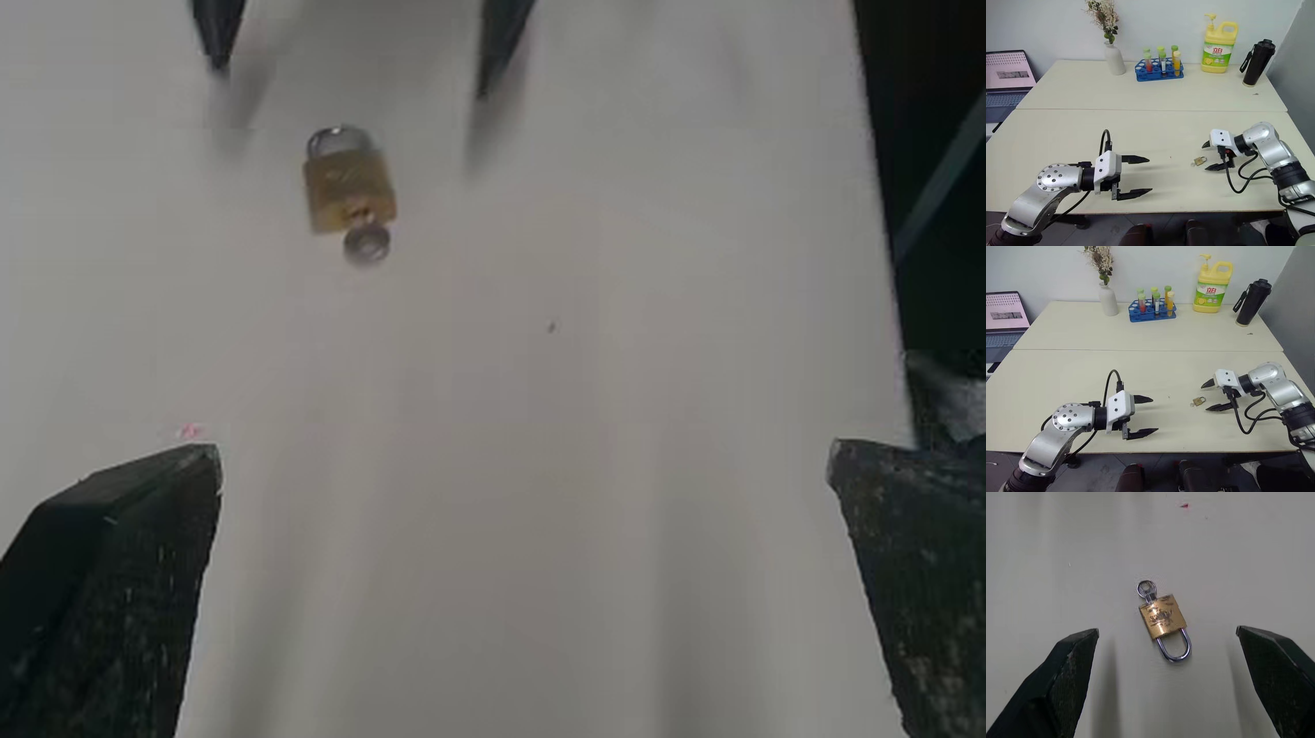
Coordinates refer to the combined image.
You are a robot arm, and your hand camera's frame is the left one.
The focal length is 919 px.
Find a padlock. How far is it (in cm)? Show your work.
Pixel: (350, 189)
Opposite edges: (305, 184), (386, 170)
Apparent span = √((386 - 305)² + (184 - 170)²) = 82 px
Physical span ≈ 2.3 cm
Distance from the camera = focal length × physical span / apparent span = 919 × 2.3 / 82 = 25.8 cm
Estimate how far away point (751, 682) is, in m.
0.171
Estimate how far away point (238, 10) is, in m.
0.254
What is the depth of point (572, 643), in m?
0.178
